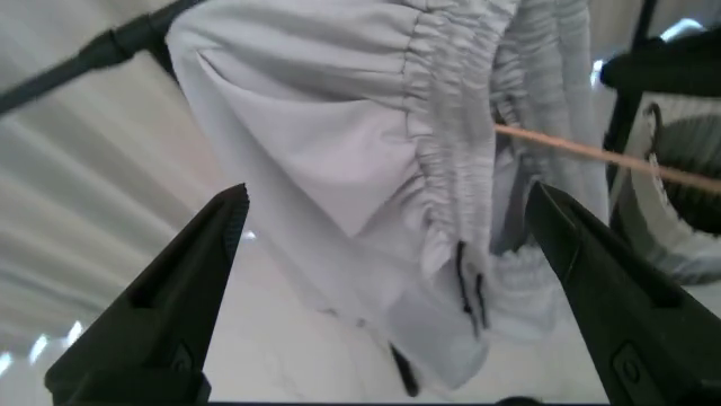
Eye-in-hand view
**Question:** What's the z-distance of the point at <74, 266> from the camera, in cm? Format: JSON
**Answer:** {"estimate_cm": 147.0}

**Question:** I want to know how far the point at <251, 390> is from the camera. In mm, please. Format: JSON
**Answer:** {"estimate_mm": 1307}

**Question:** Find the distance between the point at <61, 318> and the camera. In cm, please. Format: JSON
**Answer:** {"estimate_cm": 161.4}

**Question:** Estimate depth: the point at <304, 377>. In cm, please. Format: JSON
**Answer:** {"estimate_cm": 127.2}

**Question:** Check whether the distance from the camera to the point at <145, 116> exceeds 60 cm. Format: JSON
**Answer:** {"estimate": true}

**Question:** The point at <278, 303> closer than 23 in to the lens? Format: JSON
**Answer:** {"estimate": false}

